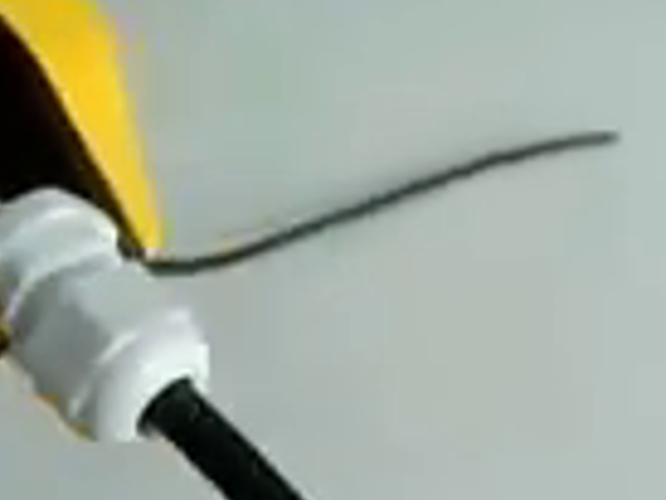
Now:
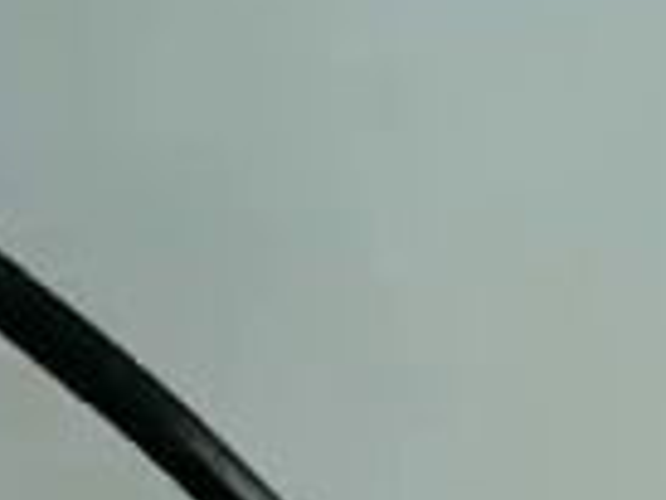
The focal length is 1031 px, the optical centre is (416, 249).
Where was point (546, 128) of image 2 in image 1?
[606, 370]
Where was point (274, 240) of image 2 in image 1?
[348, 427]
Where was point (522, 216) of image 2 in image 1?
[572, 449]
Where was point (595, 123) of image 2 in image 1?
[650, 373]
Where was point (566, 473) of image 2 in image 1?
out of view
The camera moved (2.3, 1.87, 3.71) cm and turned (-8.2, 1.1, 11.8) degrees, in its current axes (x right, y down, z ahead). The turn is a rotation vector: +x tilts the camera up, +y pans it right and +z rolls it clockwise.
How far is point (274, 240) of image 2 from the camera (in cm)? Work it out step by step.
Match in image 1: (348, 427)
Lens distortion: small
Without the rotation = (348, 427) rotated by (8.2, -1.1, -11.8) degrees = (352, 291)
Disparity in x = 352 - 274 = 78 px
Pixels from centre = 352 - 416 = -64 px
Depth = (focal length · move right - pixels from centre · move ahead) / disparity = (1031 · 2.3 - (-64) · 3.71) / 78 = (2371.3 - (-237.44)) / 78 = 2608.74 / 78 = 33.4 cm
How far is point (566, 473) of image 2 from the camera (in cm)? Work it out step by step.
Match in image 1: out of view, so can't triangulate
Depth by eye ≈ 27.2 cm
